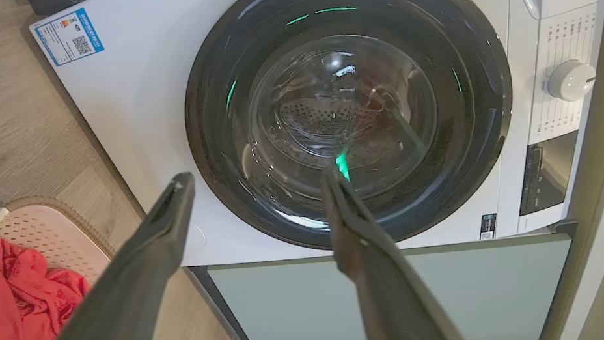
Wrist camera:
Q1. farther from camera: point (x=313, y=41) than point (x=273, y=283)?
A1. No.

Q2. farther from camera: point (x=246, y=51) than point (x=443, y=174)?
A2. No.

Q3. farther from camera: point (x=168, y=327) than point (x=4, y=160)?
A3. Yes.

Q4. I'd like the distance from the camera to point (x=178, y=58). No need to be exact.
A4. Roughly 464 mm.

